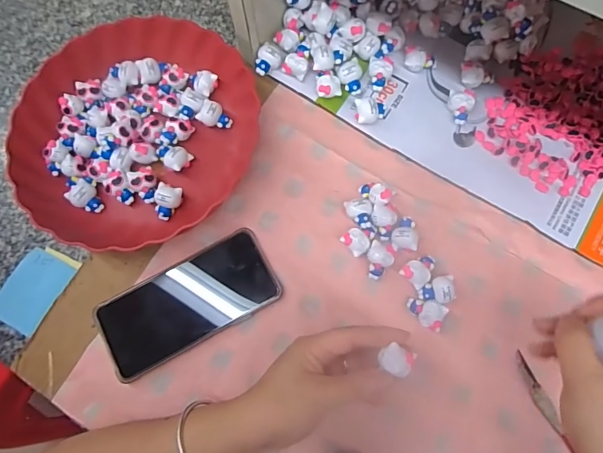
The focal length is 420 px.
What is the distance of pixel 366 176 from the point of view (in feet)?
1.406

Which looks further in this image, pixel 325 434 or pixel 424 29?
pixel 424 29

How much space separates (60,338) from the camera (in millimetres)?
390

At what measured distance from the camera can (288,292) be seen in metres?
0.398

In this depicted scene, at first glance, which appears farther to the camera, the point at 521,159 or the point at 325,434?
the point at 521,159

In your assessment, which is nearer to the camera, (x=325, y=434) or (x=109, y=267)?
(x=325, y=434)

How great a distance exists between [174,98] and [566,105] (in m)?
0.407

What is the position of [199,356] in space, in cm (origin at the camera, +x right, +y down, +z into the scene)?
(-9.3, 11.9, 38.3)

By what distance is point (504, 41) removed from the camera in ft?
1.418

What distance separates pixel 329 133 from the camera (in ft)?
1.451

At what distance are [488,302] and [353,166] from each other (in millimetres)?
186

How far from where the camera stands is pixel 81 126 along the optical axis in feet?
1.437

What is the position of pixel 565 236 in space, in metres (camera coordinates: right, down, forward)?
(0.253, 0.010, 0.393)

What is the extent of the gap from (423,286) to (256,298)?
156 millimetres

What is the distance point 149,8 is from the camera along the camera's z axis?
0.497 meters

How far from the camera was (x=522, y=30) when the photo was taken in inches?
16.51

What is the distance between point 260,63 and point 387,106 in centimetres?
14.0

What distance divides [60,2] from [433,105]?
0.454 meters

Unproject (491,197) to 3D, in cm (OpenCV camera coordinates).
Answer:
(18.9, -2.9, 41.0)

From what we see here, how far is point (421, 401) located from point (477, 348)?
0.071 m

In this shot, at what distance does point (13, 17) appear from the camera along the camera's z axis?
0.500m
